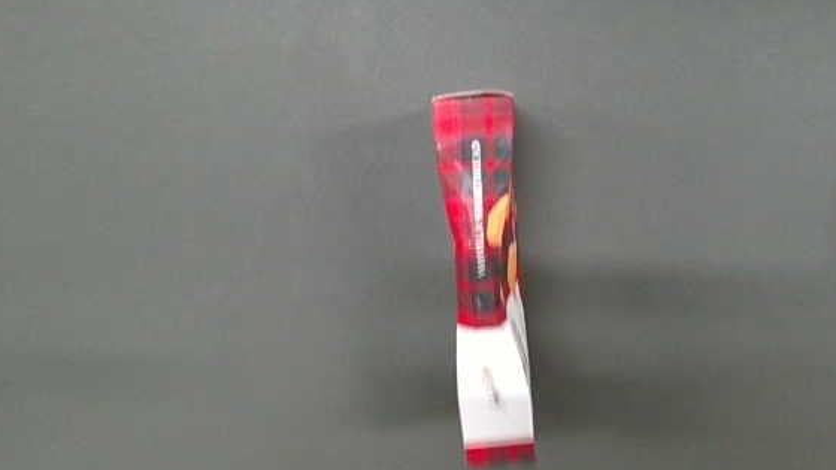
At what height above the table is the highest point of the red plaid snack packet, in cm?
about 10.3 cm

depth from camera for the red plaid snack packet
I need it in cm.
about 29.8 cm

